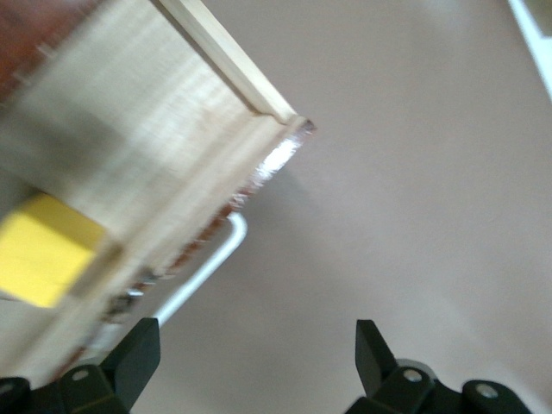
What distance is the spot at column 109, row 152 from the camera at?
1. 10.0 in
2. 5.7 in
1
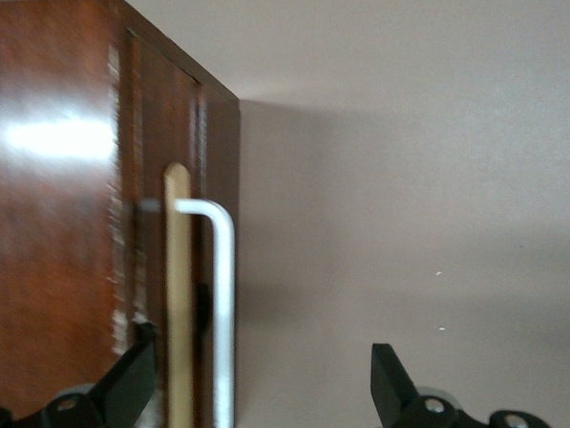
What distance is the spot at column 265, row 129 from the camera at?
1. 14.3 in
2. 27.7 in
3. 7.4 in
1
